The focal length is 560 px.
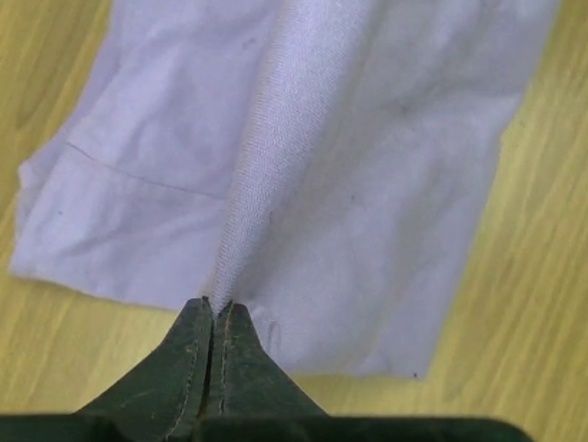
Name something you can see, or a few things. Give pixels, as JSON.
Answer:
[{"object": "cloth", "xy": [323, 157]}]

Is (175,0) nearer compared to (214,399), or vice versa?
(214,399)

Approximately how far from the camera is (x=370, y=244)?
0.973ft

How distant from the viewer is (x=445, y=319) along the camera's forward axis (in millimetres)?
316

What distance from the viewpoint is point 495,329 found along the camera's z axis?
1.043 feet

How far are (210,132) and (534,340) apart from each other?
214 mm

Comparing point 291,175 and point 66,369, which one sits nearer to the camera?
point 291,175

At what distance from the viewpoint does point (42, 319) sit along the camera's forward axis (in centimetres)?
30.6

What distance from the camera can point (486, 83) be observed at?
12.48 inches

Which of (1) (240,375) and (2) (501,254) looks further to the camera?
(2) (501,254)

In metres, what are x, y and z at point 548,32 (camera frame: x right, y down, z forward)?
(0.141, -0.104, 0.331)

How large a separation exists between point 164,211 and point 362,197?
10.9cm

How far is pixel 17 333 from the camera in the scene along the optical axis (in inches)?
11.98

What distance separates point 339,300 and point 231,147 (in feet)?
0.342

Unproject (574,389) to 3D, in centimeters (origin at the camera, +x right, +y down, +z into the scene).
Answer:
(15.4, 9.3, 31.8)

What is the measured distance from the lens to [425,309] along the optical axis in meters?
0.310

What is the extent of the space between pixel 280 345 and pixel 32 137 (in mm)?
185

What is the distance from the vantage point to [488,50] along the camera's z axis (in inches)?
12.30
